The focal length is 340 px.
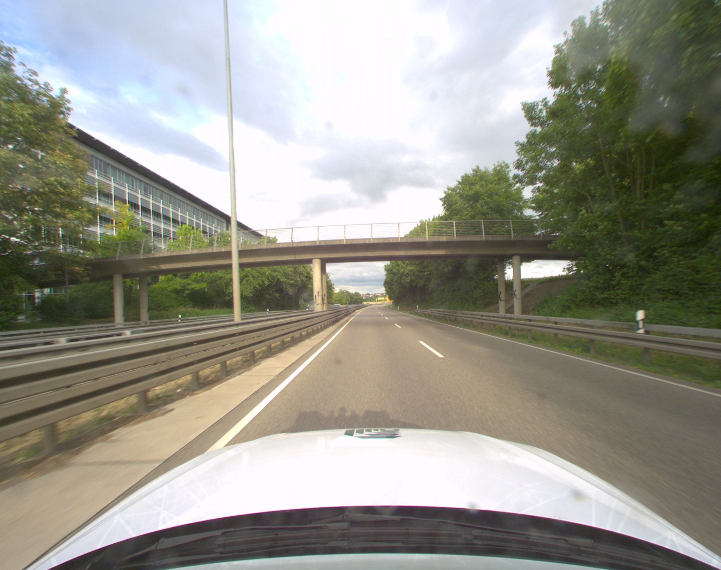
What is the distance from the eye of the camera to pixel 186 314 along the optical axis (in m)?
35.6

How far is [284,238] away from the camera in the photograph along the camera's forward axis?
23.1 m

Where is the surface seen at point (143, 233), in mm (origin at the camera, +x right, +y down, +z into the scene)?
(-21116, -4852, 33582)

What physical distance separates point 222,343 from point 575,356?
8.85m

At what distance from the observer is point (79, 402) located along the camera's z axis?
362 centimetres

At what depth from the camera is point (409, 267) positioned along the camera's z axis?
54446mm

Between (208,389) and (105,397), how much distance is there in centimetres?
229

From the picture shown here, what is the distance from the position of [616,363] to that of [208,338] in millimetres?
9071

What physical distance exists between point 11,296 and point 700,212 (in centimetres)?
3100

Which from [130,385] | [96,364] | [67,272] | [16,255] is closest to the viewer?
[96,364]

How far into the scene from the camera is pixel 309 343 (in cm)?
1314

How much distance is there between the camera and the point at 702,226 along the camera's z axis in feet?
34.1

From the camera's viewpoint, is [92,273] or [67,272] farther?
[92,273]

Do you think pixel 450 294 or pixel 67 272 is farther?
pixel 450 294

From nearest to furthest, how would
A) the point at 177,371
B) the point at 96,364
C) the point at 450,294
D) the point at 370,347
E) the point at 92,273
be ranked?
the point at 96,364
the point at 177,371
the point at 370,347
the point at 92,273
the point at 450,294

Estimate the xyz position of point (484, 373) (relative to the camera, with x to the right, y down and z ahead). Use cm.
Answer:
(260, 183, 691)

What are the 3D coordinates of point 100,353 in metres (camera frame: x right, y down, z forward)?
(-2.99, 0.78, 3.92)

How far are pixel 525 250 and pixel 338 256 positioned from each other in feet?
41.8

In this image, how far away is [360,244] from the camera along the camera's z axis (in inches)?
894

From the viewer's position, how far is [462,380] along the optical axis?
6.27m

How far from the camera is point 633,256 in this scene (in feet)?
43.7

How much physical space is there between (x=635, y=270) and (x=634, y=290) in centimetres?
95

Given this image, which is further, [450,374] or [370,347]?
[370,347]
